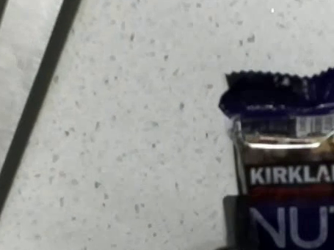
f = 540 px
Query: Which is closer to where the photo was taken from, the black snack packet seen at 292,159 or point 140,232? Answer in JSON.
Result: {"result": "black snack packet seen at 292,159"}
Query: From where the camera sits, does point 244,200 lie nearer than point 146,60? Answer in JSON.
Result: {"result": true}
Query: What's the camera depth reading for point 183,17? Use metres. Answer in JSON.
Result: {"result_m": 0.235}
Query: Pick the nearer of point 113,148 and point 290,185. Answer in JSON.
Result: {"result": "point 290,185"}
